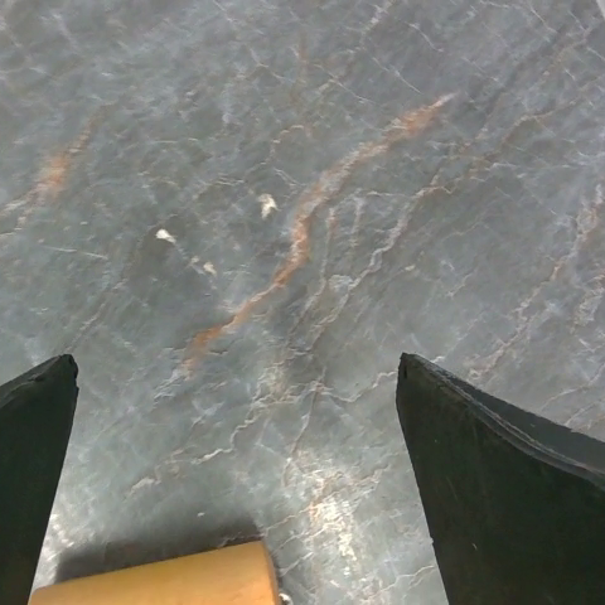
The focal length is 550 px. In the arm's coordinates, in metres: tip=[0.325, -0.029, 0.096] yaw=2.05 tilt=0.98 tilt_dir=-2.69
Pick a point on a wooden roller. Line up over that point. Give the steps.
Wooden roller: at (226, 576)
Spot straight below the gripper: (230, 362)
Gap right in the picture ≈ -0.003 m
Gap up in the picture ≈ -0.081 m
Picture right, in the arm's axes = (cos(yaw), sin(yaw)) = (cos(2.05), sin(2.05)) = (-0.461, 0.887)
Picture up, in the arm's axes = (-sin(yaw), cos(yaw)) = (-0.887, -0.461)
Move = gap right × picture right + gap up × picture up = -0.003 × (-0.461, 0.887) + (-0.081) × (-0.887, -0.461) = (0.073, 0.035) m
New position = tip + move = (0.325, -0.029) + (0.073, 0.035) = (0.398, 0.006) m
Length of the move = √(0.073² + 0.035²) = 0.081 m
Lined up already (within 0.02 m)? 0.081 ≥ 0.02, so no
